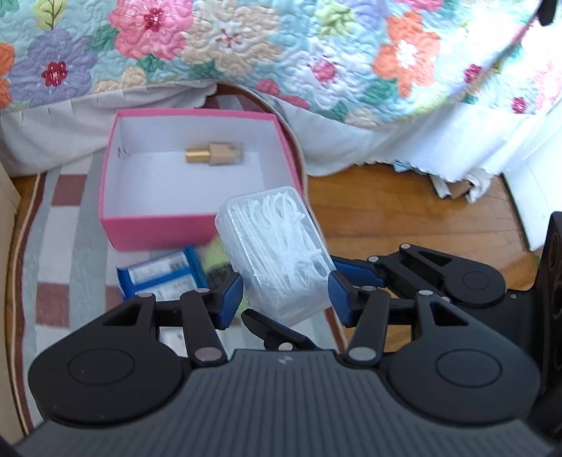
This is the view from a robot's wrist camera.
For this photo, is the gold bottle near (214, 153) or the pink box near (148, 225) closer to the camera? The pink box.
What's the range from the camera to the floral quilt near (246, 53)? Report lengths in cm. 34.3 centimetres.
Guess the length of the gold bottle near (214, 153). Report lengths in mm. 103 millimetres.
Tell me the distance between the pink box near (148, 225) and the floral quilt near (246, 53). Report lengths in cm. 28.7 centimetres.
